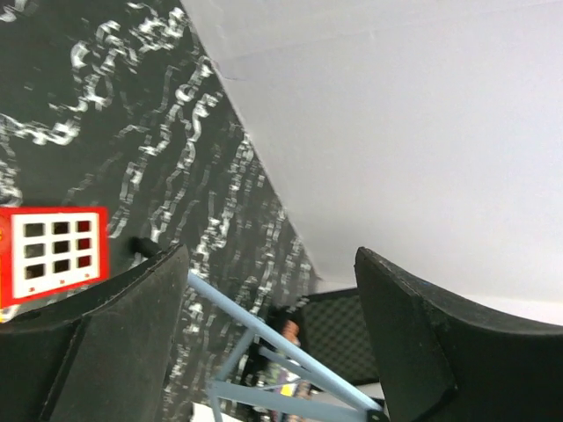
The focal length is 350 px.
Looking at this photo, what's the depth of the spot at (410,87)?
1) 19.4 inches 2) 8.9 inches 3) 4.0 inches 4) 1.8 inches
1

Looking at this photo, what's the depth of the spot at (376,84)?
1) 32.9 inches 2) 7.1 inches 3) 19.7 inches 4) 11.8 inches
3

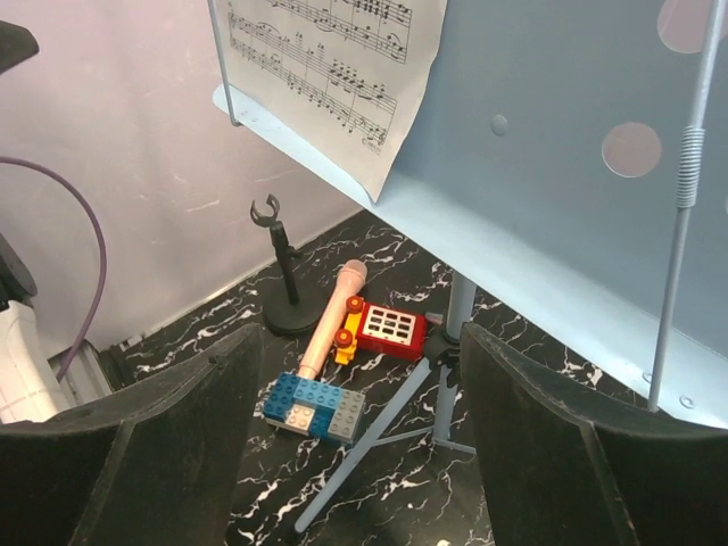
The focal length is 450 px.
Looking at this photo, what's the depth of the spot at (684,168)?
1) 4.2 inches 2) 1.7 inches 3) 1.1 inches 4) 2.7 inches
1

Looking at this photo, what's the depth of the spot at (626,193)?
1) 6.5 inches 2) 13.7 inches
1

